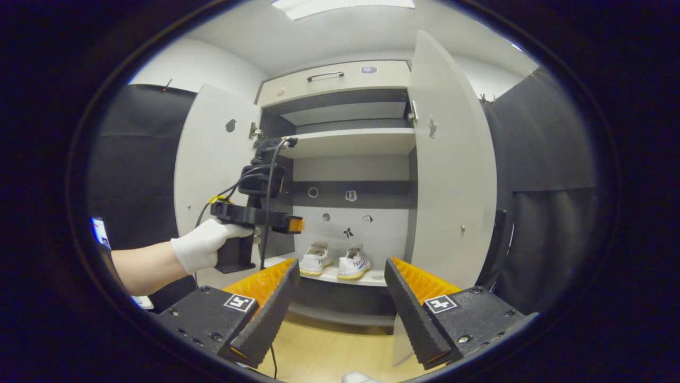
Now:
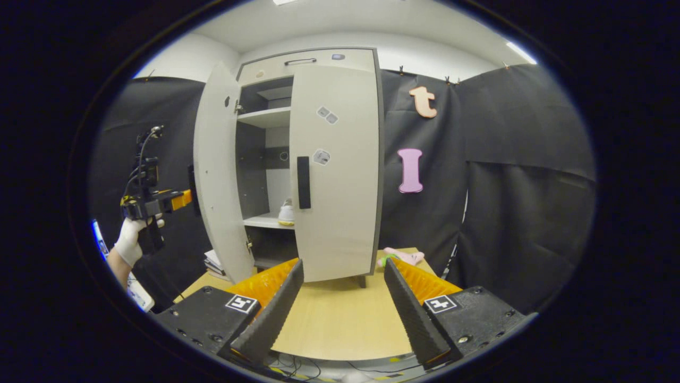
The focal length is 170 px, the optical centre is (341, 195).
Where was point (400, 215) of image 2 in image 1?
hidden
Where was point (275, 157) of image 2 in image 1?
[304, 193]
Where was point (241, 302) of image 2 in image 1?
on the gripper
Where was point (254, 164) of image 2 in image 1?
[279, 199]
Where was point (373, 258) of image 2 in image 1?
hidden
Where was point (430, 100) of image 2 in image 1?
hidden
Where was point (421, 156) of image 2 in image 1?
hidden
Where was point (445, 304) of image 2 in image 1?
on the gripper
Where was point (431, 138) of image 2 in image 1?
hidden
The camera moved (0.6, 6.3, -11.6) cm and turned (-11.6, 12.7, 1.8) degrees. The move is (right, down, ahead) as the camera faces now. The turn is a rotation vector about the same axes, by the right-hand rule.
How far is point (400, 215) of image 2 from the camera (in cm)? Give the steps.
In image 1: hidden, so can't triangulate
Depth by eye ≈ 105.9 cm
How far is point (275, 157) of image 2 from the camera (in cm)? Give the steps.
In image 1: (304, 193)
Lens distortion: too large to triangulate
Depth by eye ≈ 78.4 cm
